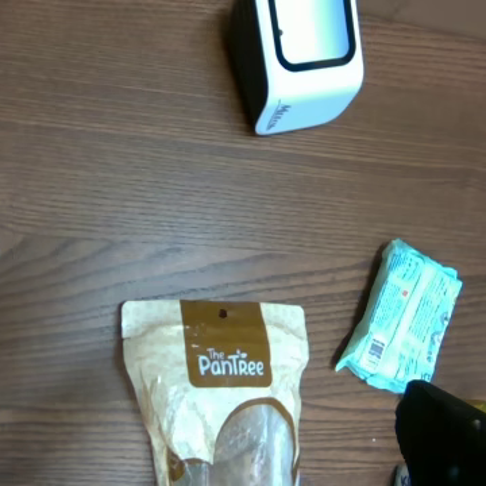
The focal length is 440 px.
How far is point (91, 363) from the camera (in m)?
0.325
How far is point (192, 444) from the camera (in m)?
0.286
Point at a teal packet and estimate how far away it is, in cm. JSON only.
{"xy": [393, 348], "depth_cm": 35.9}
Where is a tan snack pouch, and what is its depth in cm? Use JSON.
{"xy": [216, 353], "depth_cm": 31.5}
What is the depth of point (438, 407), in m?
0.082
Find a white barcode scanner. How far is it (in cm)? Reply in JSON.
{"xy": [294, 45], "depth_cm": 33.2}
